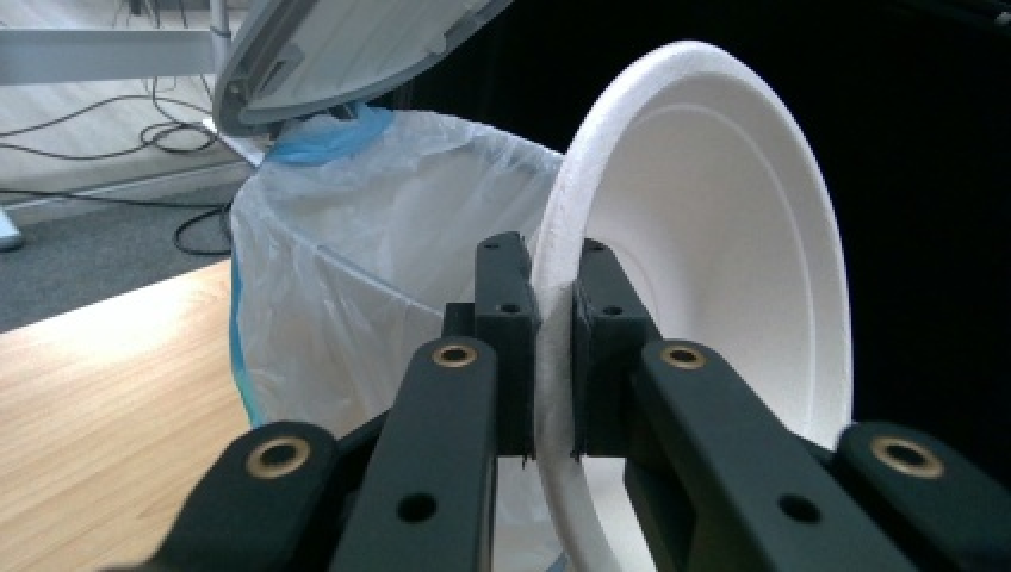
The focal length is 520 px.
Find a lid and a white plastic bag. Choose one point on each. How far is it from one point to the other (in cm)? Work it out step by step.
Lid: at (289, 58), depth: about 17.2 cm
White plastic bag: at (358, 229), depth: about 31.1 cm
Gap in the image plane: about 4.5 cm
Depth gap = 31.1 - 17.2 = 13.9 cm
Total distance = sqrt(gap in the image plane^2 + depth gap^2) = sqrt(4.5^2 + 13.9^2) = 14.6 cm
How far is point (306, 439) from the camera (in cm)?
6.2
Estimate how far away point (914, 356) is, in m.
0.867
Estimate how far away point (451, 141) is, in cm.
32.5
